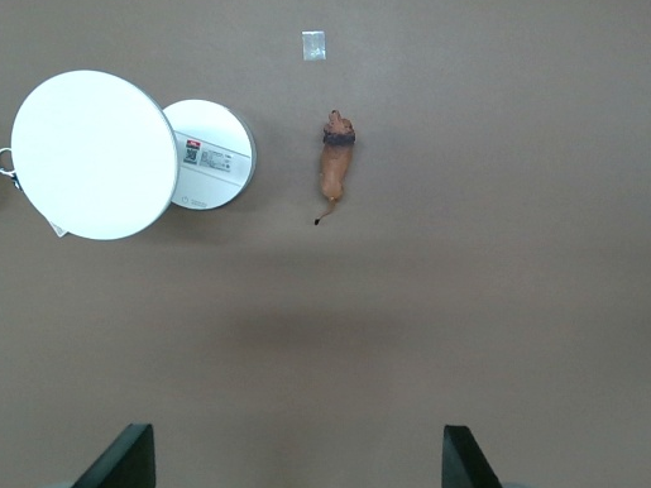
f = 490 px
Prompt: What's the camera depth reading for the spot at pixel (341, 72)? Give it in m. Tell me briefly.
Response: The camera is 0.543 metres from the spot at pixel (341, 72).

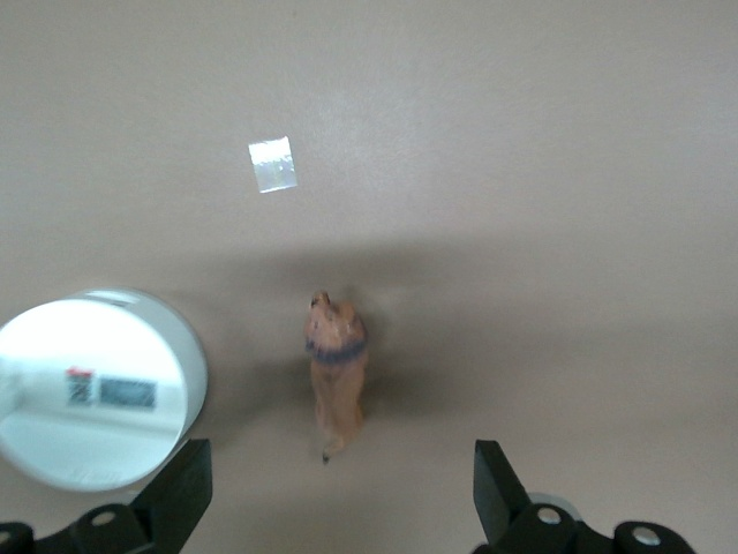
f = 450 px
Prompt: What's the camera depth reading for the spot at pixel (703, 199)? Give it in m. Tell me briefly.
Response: The camera is 0.286 metres from the spot at pixel (703, 199).

